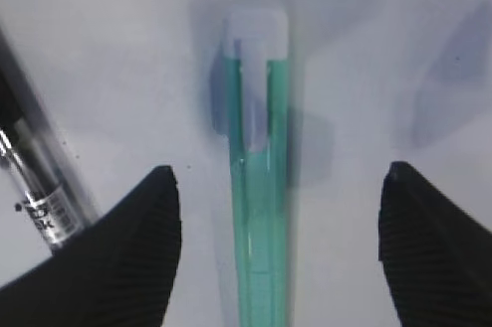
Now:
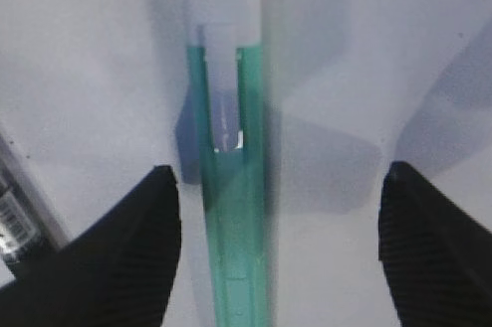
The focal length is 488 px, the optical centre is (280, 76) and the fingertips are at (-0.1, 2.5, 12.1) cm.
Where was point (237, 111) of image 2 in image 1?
[266, 118]
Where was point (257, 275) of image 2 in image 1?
[278, 268]
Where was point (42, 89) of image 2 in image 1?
[95, 95]
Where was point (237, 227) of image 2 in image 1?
[261, 222]
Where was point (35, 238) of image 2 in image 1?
[79, 230]
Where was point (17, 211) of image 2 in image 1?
[66, 205]
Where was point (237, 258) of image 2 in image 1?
[260, 252]
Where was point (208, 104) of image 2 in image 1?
[241, 110]
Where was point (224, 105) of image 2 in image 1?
[255, 111]
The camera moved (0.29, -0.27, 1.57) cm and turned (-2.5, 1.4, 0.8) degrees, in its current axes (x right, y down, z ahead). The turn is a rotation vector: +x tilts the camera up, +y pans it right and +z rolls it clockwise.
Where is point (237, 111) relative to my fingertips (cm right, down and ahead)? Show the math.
Match in image 1: (266, 118)
Lens distortion: small
With the camera's turn undone = (266, 118) rotated by (2.5, -1.4, -0.8) degrees = (255, 97)
Shift in x = 255 - 237 = 18 px
Pixels from centre = 255 - 280 = -25 px
Depth = (focal length * move right - pixels from centre * move ahead) / shift = (488 * 0.29 - (-25) * 1.57) / 18 = (141.52 - (-39.25)) / 18 = 180.77 / 18 = 10.0 cm
Right of the camera = (x - centre x) * depth / focal length = (237 - 280) * 10.0 / 488 = -0.9 cm
Down from the camera = (y - centre y) * depth / focal length = (111 - 76) * 10.0 / 488 = 0.7 cm
From the fingertips = (right, down, depth) - fingertips = (-0.9, 0.7, 10.0) - (-0.1, 2.5, 12.1) = (-0.8, -1.8, -2.1) cm
Would the fingertips close on that exact spot? no
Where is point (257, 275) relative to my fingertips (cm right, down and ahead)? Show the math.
Match in image 1: (278, 268)
Lens distortion: small
With the camera's turn undone = (278, 268) rotated by (2.5, -1.4, -0.8) degrees = (269, 244)
Shift in y = 244 - 275 = -31 px
Pixels from centre = 244 - 76 = 168 px
Depth = (focal length * move down - pixels from centre * move ahead) / shift = (488 * (-0.27) - 168 * 1.57) / (-31) = (-131.76 - 263.76) / (-31) = -395.52 / (-31) = 12.8 cm
Right of the camera = (x - centre x) * depth / focal length = (257 - 280) * 12.8 / 488 = -0.6 cm
Down from the camera = (y - centre y) * depth / focal length = (275 - 76) * 12.8 / 488 = 5.2 cm
From the fingertips = (right, down, depth) - fingertips = (-0.6, 5.2, 12.8) - (-0.1, 2.5, 12.1) = (-0.5, 2.7, 0.7) cm
Would the fingertips close on that exact spot? no
